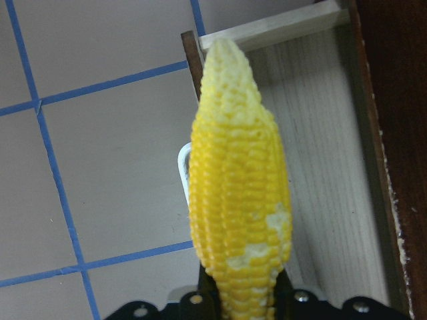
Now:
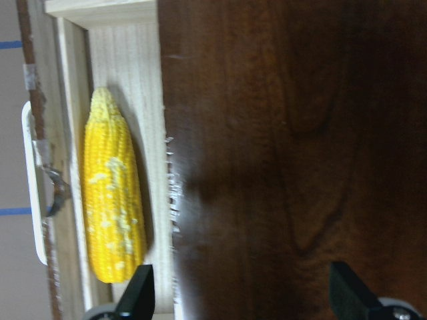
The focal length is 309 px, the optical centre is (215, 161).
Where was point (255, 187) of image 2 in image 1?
out of view
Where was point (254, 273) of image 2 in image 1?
out of view
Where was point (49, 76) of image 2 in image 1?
hidden
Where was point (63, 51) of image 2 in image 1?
hidden
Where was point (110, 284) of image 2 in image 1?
out of view
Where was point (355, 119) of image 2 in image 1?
out of view
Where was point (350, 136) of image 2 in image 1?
out of view
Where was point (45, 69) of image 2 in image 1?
hidden
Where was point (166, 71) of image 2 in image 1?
[381, 92]
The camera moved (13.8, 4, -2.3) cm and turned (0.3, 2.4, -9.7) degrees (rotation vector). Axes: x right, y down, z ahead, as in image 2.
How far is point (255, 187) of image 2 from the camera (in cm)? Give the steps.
Same point in image 1: out of view, so can't triangulate
Estimated depth ~ 23.0 cm
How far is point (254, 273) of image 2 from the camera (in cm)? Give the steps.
Same point in image 1: out of view, so can't triangulate
Estimated depth ~ 23.7 cm
